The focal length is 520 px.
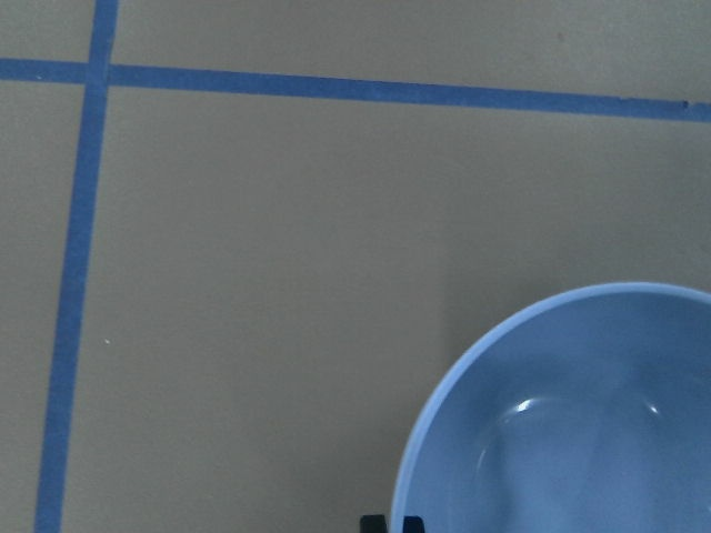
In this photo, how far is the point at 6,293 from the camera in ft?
0.68

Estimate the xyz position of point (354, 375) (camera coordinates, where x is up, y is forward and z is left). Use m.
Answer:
(-0.044, 0.212, 0.000)

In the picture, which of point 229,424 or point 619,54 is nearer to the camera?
point 229,424

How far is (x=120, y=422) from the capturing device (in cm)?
20.3

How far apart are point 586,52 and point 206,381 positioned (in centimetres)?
22.3

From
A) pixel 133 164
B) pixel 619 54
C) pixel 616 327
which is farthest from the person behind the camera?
pixel 619 54

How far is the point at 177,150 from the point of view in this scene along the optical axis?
21.9 cm

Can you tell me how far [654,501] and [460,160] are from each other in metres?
0.16

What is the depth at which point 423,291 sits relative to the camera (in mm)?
218

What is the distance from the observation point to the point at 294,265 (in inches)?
8.51

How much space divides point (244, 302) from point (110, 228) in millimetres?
63

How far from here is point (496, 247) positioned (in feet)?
0.73

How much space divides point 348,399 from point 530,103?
15.3cm

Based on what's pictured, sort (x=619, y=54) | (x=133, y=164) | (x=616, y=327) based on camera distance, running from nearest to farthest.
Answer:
1. (x=616, y=327)
2. (x=133, y=164)
3. (x=619, y=54)

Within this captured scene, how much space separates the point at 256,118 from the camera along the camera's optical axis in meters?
0.22

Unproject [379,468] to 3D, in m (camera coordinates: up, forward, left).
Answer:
(-0.080, 0.208, -0.009)

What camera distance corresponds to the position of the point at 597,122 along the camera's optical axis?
0.23 meters

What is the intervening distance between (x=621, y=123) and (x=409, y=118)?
0.10 meters

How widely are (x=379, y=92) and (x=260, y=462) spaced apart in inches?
6.46

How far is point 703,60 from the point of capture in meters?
0.24

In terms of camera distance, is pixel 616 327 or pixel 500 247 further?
pixel 500 247

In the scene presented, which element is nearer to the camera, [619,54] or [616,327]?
[616,327]

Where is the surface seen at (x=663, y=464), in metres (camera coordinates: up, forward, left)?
(-0.076, 0.201, -0.120)
